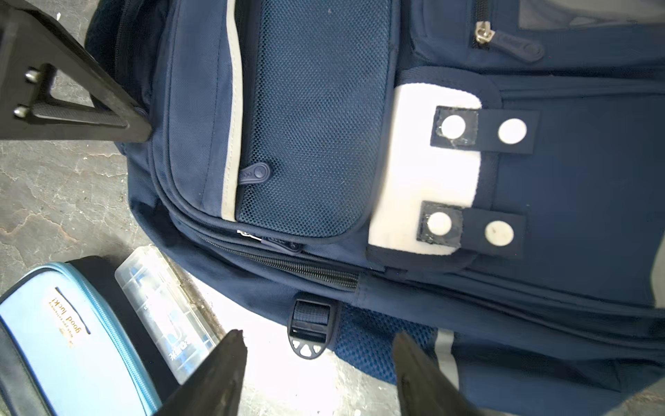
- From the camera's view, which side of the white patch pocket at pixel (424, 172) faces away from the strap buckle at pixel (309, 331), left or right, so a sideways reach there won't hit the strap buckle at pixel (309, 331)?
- Right.
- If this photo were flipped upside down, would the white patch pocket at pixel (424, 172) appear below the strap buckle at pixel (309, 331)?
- Yes.
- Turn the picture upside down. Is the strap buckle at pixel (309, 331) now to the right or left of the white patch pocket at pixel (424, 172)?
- Right.
